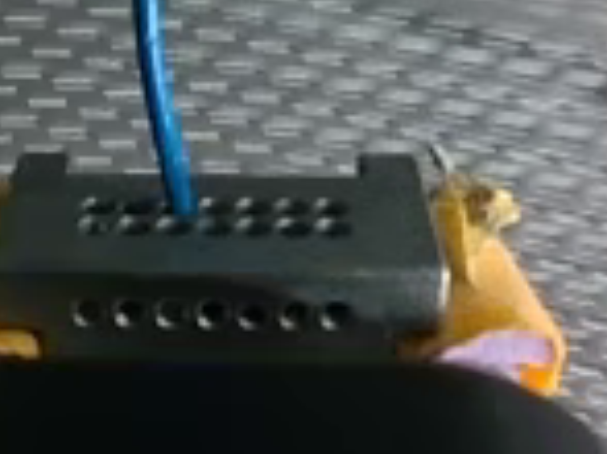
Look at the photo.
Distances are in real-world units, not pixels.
* **distance between point <183, 204> and point <229, 311>:** 1.2 cm.
* **estimated 3D distance, point <291, 18> to point <551, 84>:** 9.5 cm.
* **farther item, point <109, 39> vs point <229, 311>:** Point <109, 39>.
